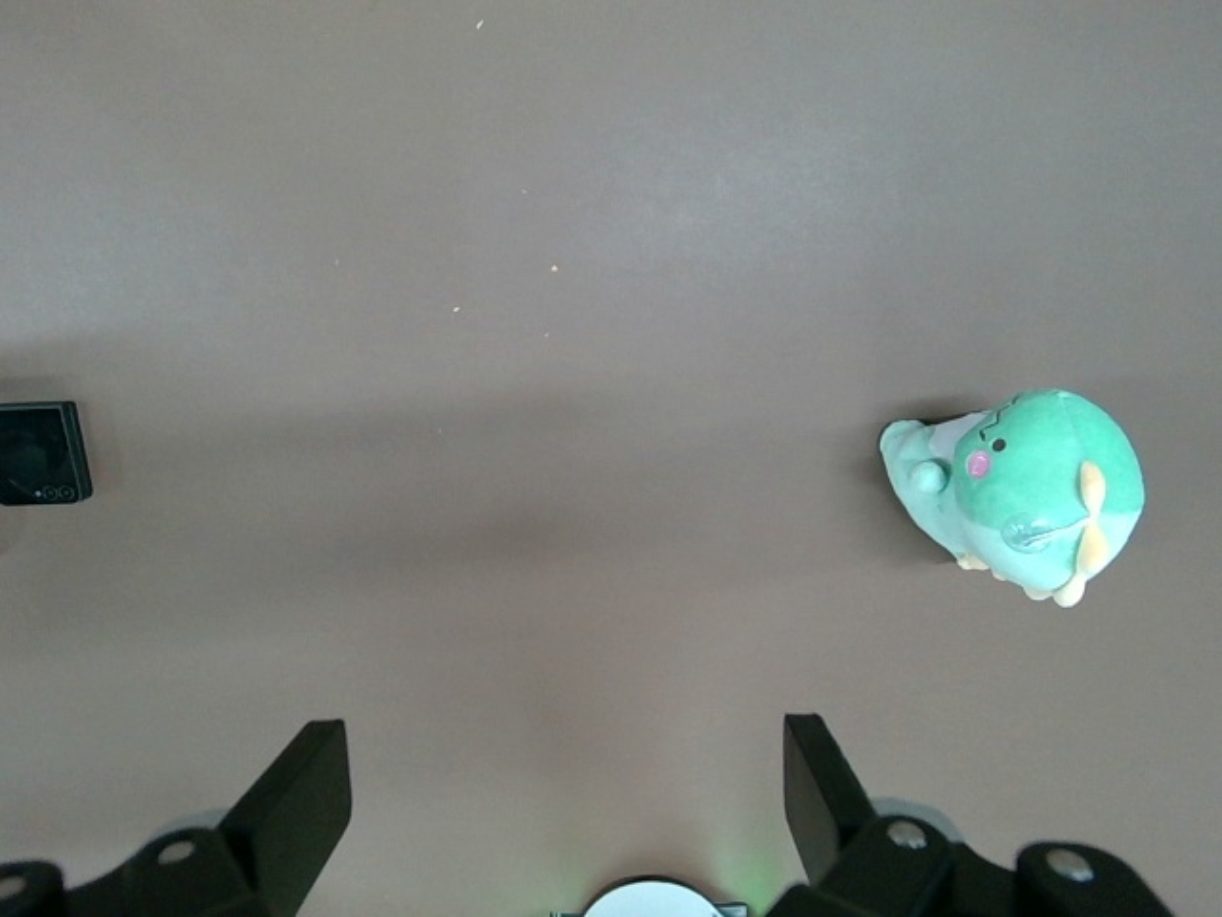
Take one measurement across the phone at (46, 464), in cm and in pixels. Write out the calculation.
Actual size ≈ 8.7 cm
Opposite edges: (46, 402), (46, 505)
Size in the image = 505 - 402 = 103 px
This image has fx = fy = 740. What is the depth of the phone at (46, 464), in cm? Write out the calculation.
Distance = focal length × actual size / size in the image = 740 × 8.7 / 103 = 62.5 cm
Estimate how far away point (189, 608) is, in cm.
63.9
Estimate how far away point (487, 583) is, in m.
0.629
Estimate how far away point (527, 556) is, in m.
0.622
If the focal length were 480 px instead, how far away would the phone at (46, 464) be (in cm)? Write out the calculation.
Distance = focal length × actual size / size in the image = 480 × 8.7 / 103 = 40.5 cm
